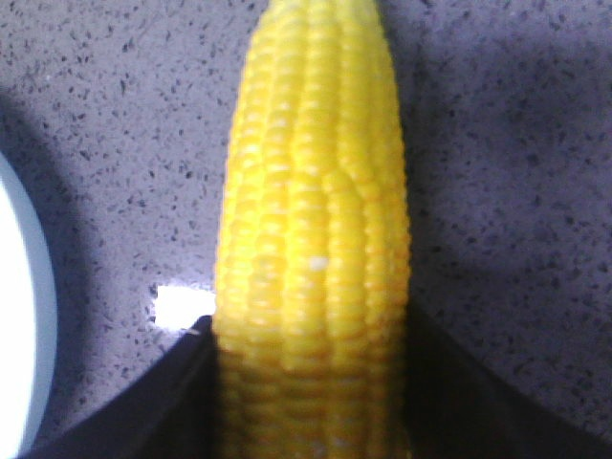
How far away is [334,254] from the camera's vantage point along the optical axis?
8.8cm

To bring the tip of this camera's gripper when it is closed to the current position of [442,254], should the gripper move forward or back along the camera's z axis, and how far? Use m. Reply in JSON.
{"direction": "forward", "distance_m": 0.018}

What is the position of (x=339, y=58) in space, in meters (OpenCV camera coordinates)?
(0.008, -0.033, 0.099)

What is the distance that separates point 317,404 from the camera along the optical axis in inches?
3.30

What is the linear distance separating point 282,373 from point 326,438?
13 millimetres

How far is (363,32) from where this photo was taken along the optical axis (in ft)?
0.340

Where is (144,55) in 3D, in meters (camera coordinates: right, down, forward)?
(-0.052, -0.053, 0.156)

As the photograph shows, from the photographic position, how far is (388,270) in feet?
0.304

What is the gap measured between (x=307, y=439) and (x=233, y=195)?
4.9 cm

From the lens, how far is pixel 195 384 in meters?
0.082

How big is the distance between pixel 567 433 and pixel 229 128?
0.388ft

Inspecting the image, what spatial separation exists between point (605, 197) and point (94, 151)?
155mm

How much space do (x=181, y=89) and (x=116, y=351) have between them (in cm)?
8.8

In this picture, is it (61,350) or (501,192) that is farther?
(61,350)

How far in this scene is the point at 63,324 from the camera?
0.159 meters

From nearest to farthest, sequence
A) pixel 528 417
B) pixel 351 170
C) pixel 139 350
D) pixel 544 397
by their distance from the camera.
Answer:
1. pixel 528 417
2. pixel 351 170
3. pixel 544 397
4. pixel 139 350

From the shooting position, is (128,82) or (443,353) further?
(128,82)

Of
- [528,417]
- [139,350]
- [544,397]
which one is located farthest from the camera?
[139,350]

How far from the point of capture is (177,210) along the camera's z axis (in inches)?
5.97

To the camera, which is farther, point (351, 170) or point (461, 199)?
point (461, 199)

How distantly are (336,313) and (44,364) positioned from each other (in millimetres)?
107

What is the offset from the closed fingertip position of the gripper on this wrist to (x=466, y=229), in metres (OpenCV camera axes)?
(0.043, -0.029, 0.017)

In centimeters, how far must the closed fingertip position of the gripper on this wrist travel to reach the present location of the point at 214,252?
4.9

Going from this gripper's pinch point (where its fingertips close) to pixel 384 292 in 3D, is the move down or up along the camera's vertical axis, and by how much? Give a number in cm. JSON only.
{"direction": "up", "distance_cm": 1.8}

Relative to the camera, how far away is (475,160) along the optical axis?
134 mm

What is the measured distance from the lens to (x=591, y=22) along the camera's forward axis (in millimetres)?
129

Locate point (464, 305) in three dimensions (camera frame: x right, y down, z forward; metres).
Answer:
(0.045, 0.025, 0.133)
